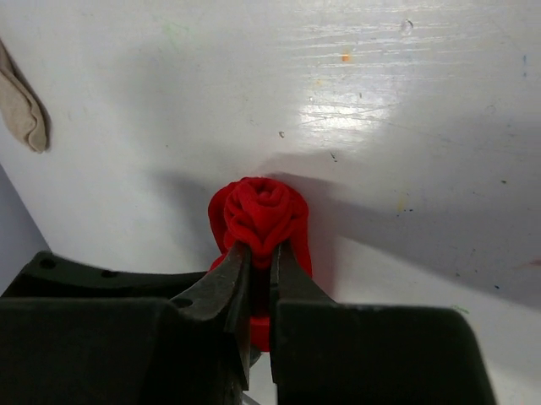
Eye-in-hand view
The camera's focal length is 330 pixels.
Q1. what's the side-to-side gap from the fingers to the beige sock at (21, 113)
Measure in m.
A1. Left 0.220 m

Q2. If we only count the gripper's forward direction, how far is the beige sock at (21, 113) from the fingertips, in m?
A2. 0.160 m

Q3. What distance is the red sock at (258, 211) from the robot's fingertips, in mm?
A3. 20 mm

